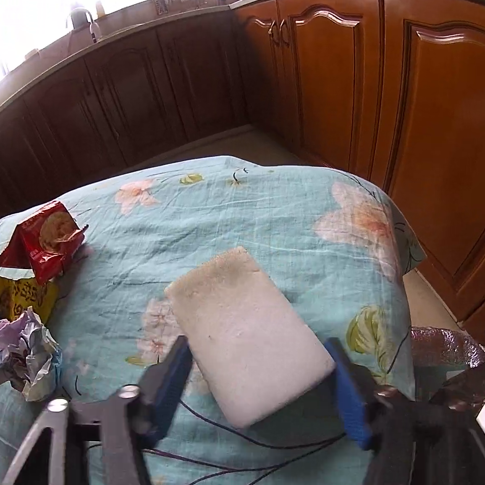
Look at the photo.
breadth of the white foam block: 4.7 centimetres
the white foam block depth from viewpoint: 10.6 centimetres
